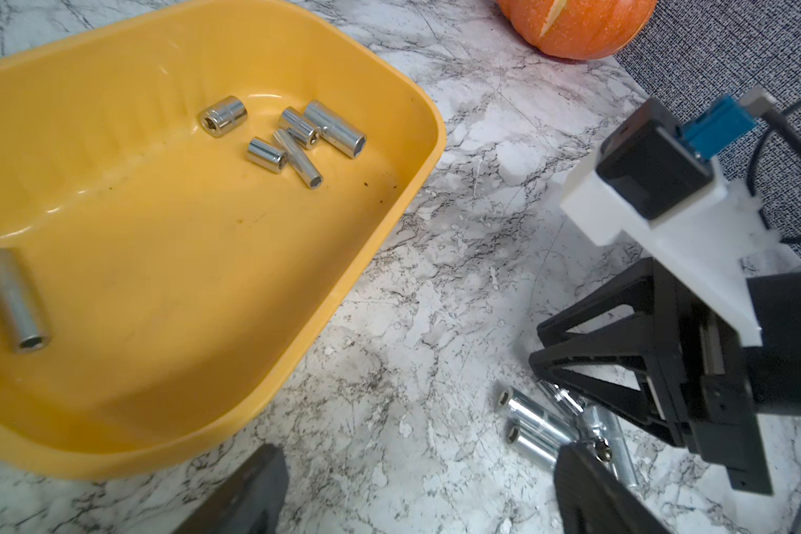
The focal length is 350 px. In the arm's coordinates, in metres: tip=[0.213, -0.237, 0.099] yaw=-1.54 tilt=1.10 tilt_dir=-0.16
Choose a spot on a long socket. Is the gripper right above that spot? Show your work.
Long socket: at (10, 289)
Where the gripper would land: (346, 480)
Offset right in the image ≈ -0.147 m
Offset up in the image ≈ 0.059 m
Image right, in the arm's axes = (cos(yaw), sin(yaw)) = (cos(-1.54), sin(-1.54)) = (0.031, -1.000)
Image up, in the arm's axes = (-sin(yaw), cos(yaw)) = (1.000, 0.031)
Move = offset right × image right + offset up × image up = -0.147 × (0.031, -1.000) + 0.059 × (1.000, 0.031) = (0.054, 0.149) m
Target = tip + move = (0.213, -0.237) + (0.054, 0.149) = (0.267, -0.088) m
Length of the move = √(0.054² + 0.149²) = 0.158 m
Lined up (within 0.02 m)? 0.158 ≥ 0.02, so no
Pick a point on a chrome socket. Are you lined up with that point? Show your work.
Chrome socket: at (223, 116)
Where the gripper would land: (346, 480)
Offset right in the image ≈ -0.101 m
Offset up in the image ≈ 0.180 m
Image right, in the arm's axes = (cos(yaw), sin(yaw)) = (cos(-1.54), sin(-1.54)) = (0.031, -1.000)
Image up, in the arm's axes = (-sin(yaw), cos(yaw)) = (1.000, 0.031)
Move = offset right × image right + offset up × image up = -0.101 × (0.031, -1.000) + 0.180 × (1.000, 0.031) = (0.177, 0.107) m
Target = tip + move = (0.213, -0.237) + (0.177, 0.107) = (0.390, -0.130) m
Length of the move = √(0.177² + 0.107²) = 0.207 m
Lined up (within 0.02 m)? 0.207 ≥ 0.02, so no
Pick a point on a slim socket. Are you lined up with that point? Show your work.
Slim socket: at (300, 162)
Where the gripper would land: (346, 480)
Offset right in the image ≈ -0.051 m
Offset up in the image ≈ 0.162 m
Image right, in the arm's axes = (cos(yaw), sin(yaw)) = (cos(-1.54), sin(-1.54)) = (0.031, -1.000)
Image up, in the arm's axes = (-sin(yaw), cos(yaw)) = (1.000, 0.031)
Move = offset right × image right + offset up × image up = -0.051 × (0.031, -1.000) + 0.162 × (1.000, 0.031) = (0.160, 0.056) m
Target = tip + move = (0.213, -0.237) + (0.160, 0.056) = (0.373, -0.181) m
Length of the move = √(0.160² + 0.056²) = 0.170 m
Lined up (within 0.02 m)? 0.170 ≥ 0.02, so no
